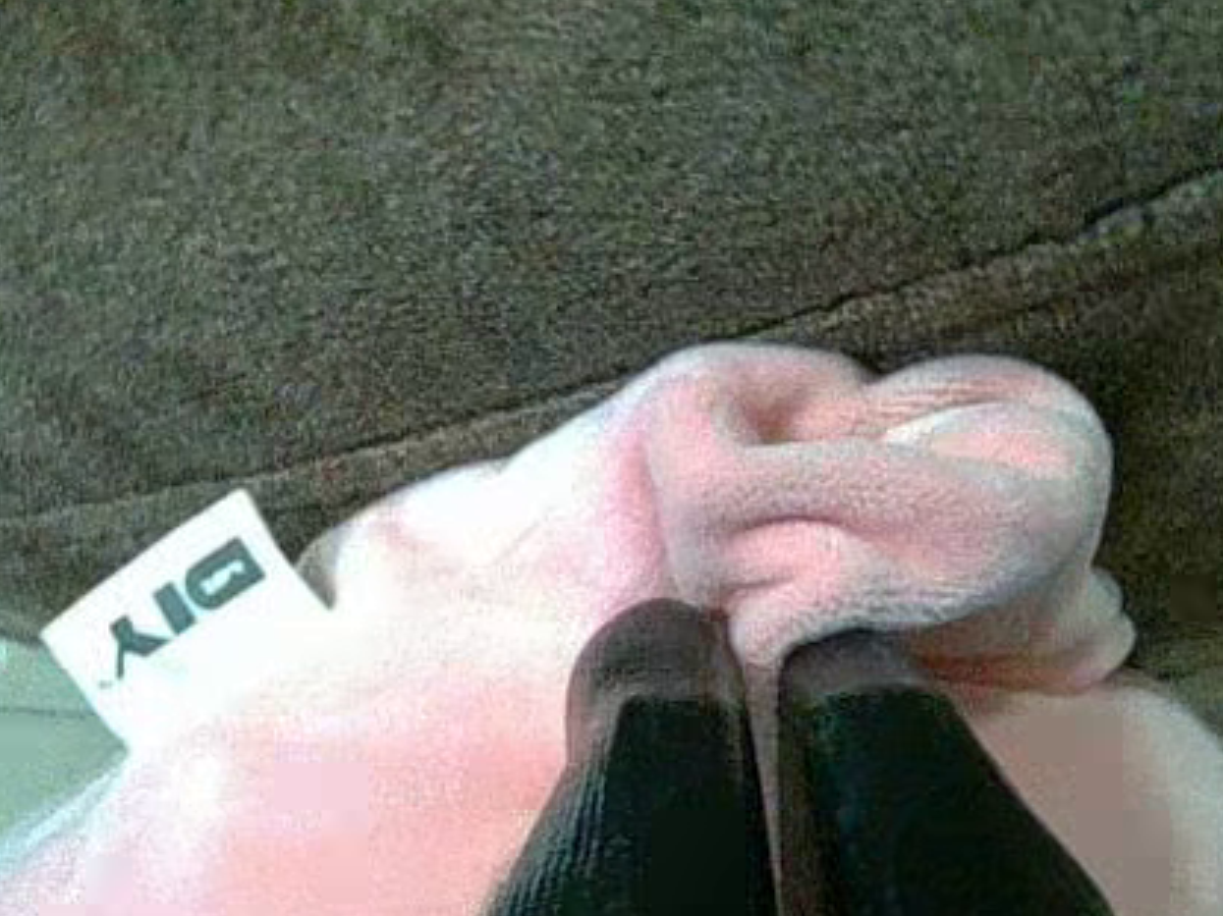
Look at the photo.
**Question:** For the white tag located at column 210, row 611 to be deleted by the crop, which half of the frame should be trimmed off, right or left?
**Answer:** left

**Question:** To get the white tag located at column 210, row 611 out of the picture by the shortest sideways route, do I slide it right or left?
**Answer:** left

